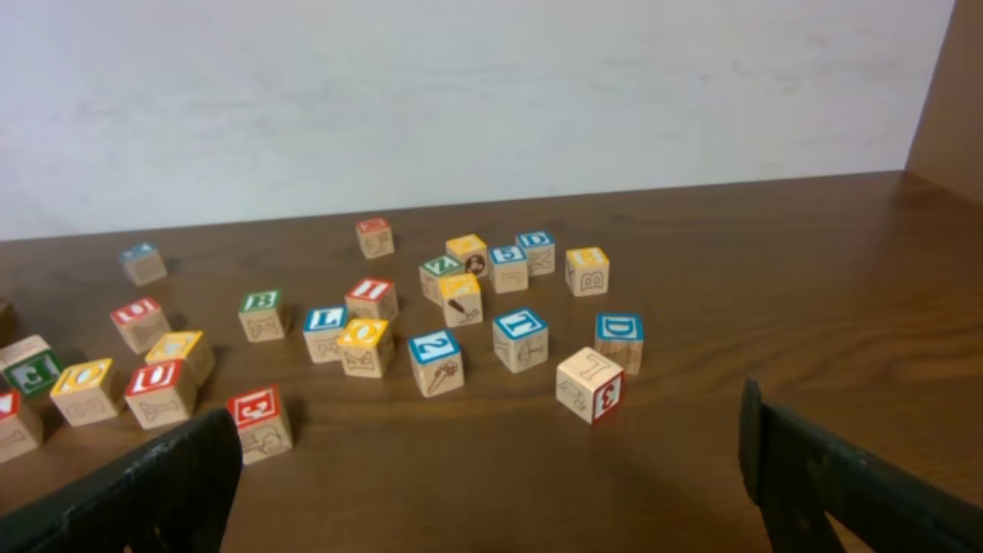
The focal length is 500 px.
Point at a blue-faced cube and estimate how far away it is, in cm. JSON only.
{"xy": [519, 331], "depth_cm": 34.6}
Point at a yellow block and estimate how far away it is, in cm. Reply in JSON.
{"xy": [83, 377], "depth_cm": 33.1}
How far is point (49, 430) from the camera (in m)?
0.33
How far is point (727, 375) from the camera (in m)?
0.34
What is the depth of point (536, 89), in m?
0.56
